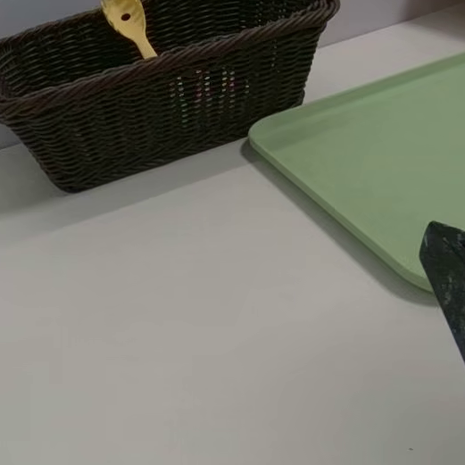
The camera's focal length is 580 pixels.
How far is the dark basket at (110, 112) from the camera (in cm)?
44.3
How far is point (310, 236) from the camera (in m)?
0.373
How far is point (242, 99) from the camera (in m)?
0.480
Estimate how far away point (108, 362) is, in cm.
32.0
